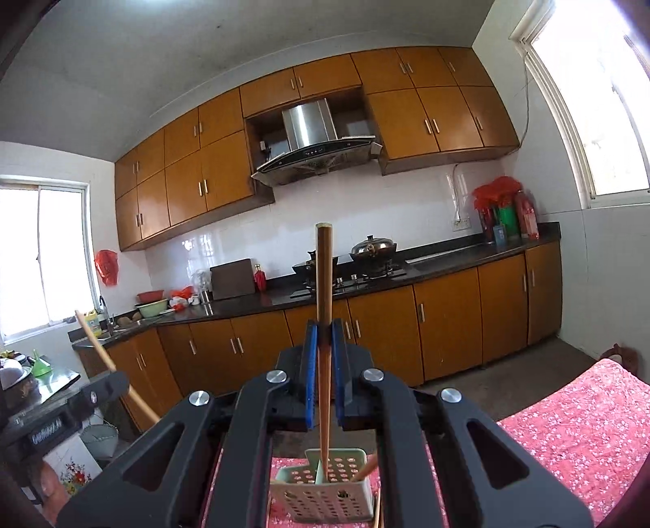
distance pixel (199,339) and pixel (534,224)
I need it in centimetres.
244.2
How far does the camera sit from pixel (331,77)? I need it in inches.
57.4
